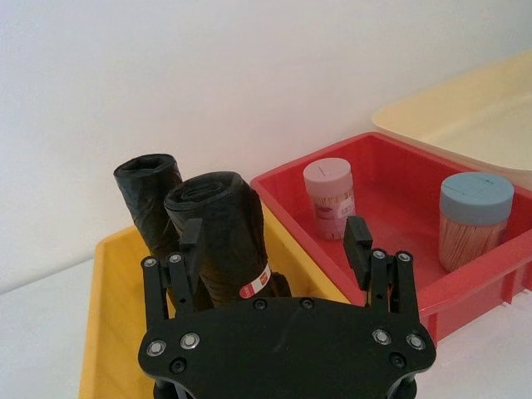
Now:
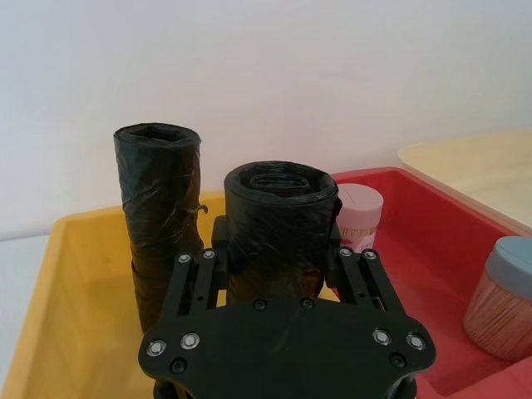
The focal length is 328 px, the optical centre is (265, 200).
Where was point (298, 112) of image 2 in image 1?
[273, 105]
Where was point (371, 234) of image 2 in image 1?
[348, 198]
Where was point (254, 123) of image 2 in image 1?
[236, 125]
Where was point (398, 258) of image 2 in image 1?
[387, 212]
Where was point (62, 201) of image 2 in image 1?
[99, 228]
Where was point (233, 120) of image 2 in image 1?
[217, 127]
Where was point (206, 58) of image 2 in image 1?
[180, 83]
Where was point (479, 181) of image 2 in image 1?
[469, 120]
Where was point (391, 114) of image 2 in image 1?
[363, 81]
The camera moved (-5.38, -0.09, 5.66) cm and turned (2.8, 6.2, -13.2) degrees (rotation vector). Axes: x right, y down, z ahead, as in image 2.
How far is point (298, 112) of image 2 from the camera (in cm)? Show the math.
In image 1: (273, 105)
Lens distortion: small
Without the rotation = (273, 105) rotated by (-2.8, -6.2, 13.2) degrees = (257, 122)
Disparity in x = 257 − 298 = -41 px
Pixels from centre = 257 − 265 = -8 px
Depth = (focal length × move right − pixels from centre × move ahead) / disparity = (328 × (-5.38) − (-8) × 5.66) / (-41) = (-1764.64 − (-45.28)) / (-41) = -1719.36 / (-41) = 41.9 cm
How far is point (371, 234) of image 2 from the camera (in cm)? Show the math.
In image 1: (348, 198)
Lens distortion: small
Without the rotation = (348, 198) rotated by (-2.8, -6.2, 13.2) degrees = (308, 228)
Disparity in x = 308 − 371 = -63 px
Pixels from centre = 308 − 265 = 43 px
Depth = (focal length × move right − pixels from centre × move ahead) / disparity = (328 × (-5.38) − 43 × 5.66) / (-63) = (-1764.64 − 243.38) / (-63) = -2008.02 / (-63) = 31.9 cm
